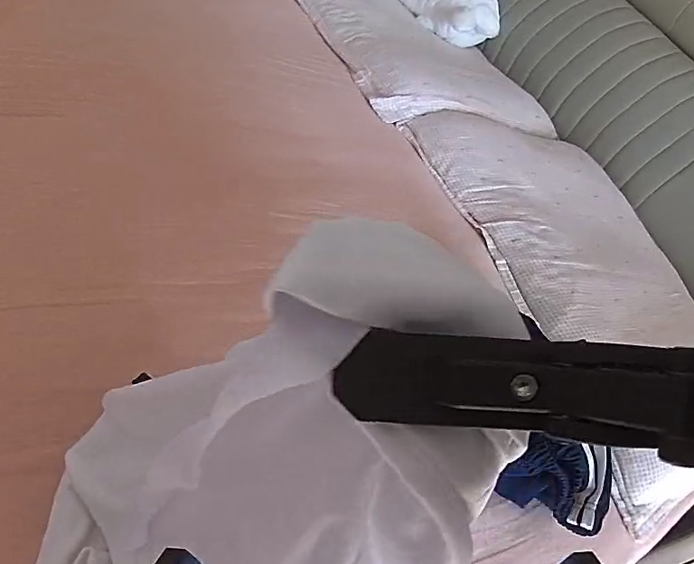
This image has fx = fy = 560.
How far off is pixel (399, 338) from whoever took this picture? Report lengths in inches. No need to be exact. approx. 4 inches
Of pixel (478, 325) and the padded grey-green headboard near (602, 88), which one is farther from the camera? the padded grey-green headboard near (602, 88)
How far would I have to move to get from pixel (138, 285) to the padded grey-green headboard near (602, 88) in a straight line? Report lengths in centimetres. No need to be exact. approx. 91 centimetres
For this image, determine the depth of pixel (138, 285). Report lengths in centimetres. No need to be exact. approx. 39 centimetres
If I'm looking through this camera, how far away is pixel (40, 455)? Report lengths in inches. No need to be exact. approx. 11 inches
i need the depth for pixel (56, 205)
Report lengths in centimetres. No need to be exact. approx. 40 centimetres
